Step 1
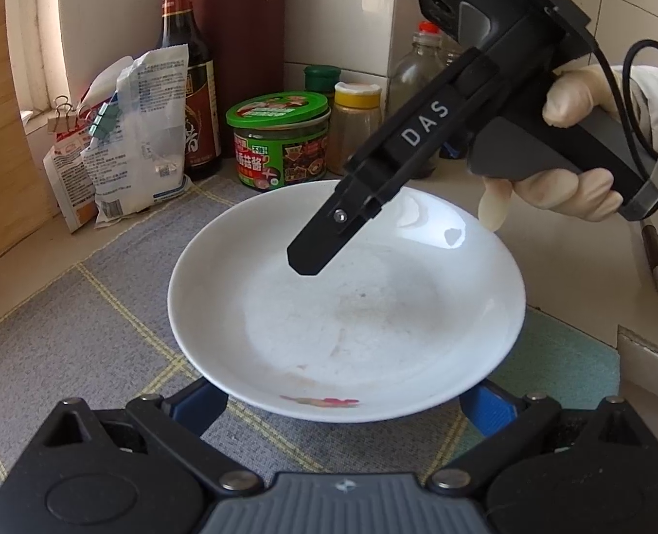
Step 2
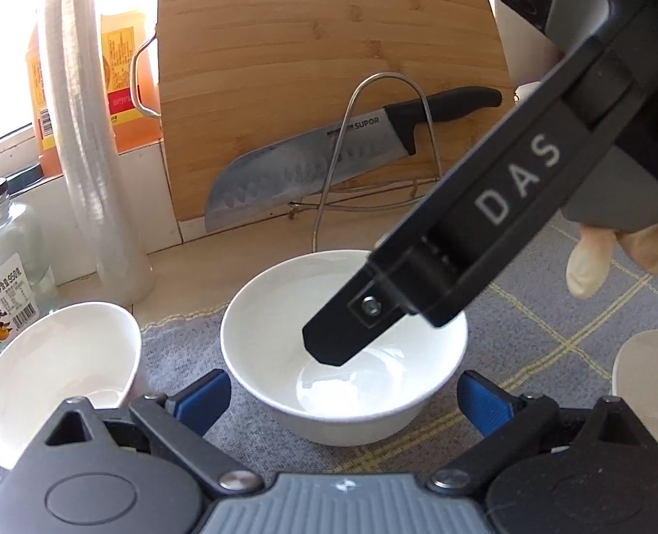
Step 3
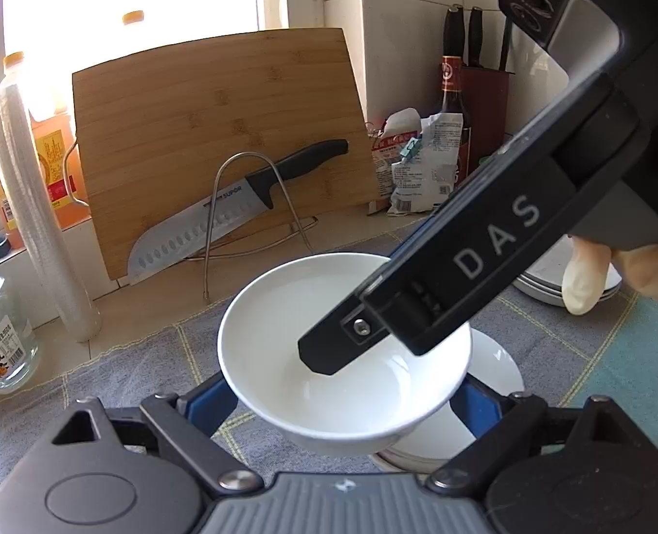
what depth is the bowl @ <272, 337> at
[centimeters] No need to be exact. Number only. 17
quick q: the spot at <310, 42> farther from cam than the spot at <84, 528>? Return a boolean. true
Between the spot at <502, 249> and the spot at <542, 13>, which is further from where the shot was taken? spot at <542, 13>
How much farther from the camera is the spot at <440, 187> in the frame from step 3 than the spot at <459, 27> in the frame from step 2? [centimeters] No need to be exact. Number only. 22
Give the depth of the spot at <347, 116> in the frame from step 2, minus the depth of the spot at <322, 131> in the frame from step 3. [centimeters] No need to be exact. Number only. -17
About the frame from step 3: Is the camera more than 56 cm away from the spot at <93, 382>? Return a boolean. false
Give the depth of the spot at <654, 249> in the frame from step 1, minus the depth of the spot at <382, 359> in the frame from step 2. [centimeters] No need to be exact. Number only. 10
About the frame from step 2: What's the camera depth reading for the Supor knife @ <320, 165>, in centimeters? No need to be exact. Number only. 28
